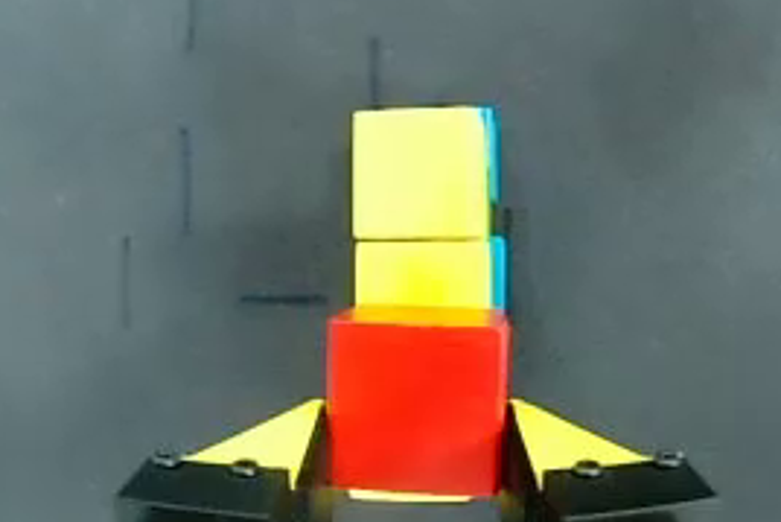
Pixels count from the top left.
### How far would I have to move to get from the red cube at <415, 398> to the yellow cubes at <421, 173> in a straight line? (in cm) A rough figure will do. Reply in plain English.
The distance separating the red cube at <415, 398> and the yellow cubes at <421, 173> is roughly 5 centimeters.

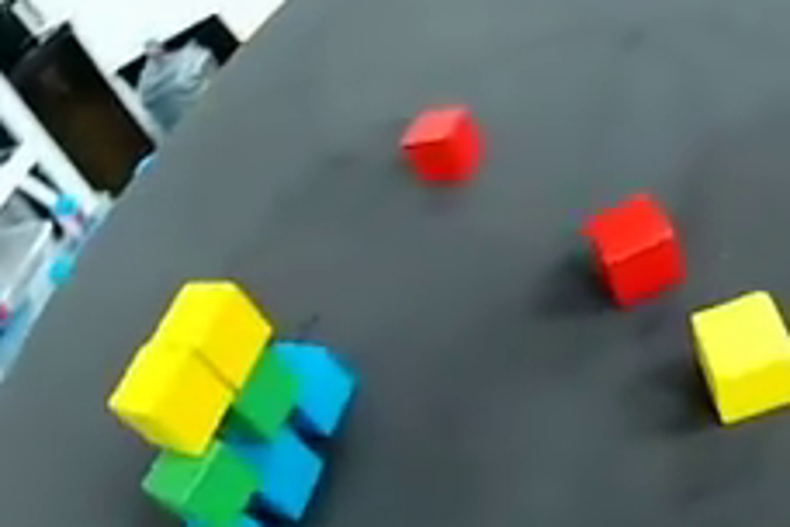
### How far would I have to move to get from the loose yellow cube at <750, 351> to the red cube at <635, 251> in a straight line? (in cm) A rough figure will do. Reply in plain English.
The distance separating the loose yellow cube at <750, 351> and the red cube at <635, 251> is roughly 7 centimeters.

